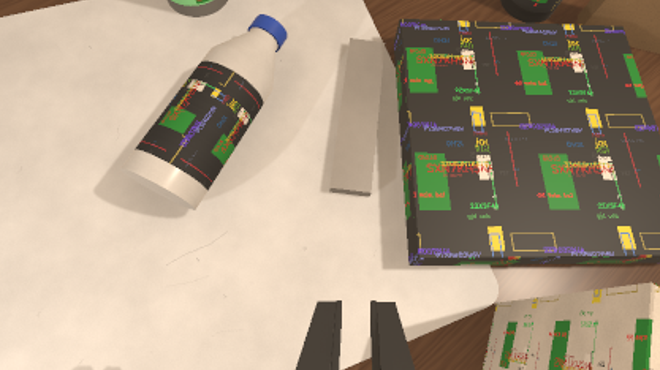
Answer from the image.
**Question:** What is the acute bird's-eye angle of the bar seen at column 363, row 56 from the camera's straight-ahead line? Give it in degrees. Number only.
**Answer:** 4

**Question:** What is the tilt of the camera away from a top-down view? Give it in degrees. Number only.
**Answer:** 18

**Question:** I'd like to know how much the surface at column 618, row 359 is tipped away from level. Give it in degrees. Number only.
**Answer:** 90

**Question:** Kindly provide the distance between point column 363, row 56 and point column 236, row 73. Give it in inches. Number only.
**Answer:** 4.6

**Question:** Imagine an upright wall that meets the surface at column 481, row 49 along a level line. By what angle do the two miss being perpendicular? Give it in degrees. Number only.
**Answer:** 0

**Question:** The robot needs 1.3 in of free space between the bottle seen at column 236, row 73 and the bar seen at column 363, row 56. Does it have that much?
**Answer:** Yes.

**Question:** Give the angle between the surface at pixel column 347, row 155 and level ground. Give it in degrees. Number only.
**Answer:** 0

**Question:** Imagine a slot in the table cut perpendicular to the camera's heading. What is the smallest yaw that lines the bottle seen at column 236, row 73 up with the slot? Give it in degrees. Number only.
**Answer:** 64

